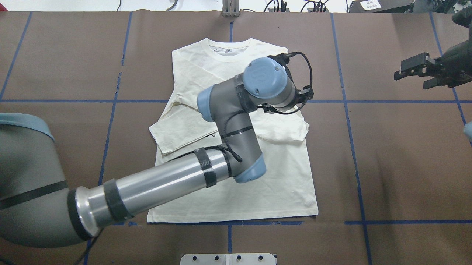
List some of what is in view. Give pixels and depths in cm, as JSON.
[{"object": "aluminium frame post", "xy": [231, 8], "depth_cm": 99.1}]
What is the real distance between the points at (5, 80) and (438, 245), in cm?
150.7
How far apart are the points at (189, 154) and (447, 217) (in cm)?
79.3
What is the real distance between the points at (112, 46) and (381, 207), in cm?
108.1
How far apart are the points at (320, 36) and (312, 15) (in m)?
0.110
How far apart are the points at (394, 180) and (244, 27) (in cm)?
76.1
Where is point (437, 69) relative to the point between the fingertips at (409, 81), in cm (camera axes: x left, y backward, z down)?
0.4, 9.4, -0.7
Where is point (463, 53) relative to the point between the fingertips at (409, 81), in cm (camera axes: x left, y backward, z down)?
0.2, 15.7, -2.3
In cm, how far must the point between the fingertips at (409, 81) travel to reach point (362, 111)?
24.4
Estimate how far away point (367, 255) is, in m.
0.732
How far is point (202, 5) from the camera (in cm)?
119.6
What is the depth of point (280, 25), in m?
1.022
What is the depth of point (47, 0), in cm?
120.1
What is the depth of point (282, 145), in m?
0.832
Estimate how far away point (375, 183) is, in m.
0.800
